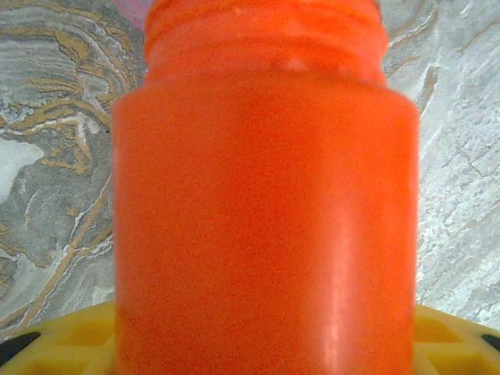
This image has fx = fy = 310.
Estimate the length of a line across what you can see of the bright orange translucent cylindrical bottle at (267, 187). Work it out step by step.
Physical span ~ 5.5 cm
Endpoints: (114, 187), (416, 187)
Span in pixels = 416 - 114 = 302 px
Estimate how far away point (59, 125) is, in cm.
9.2
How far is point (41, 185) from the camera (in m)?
0.09
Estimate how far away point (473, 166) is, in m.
0.13
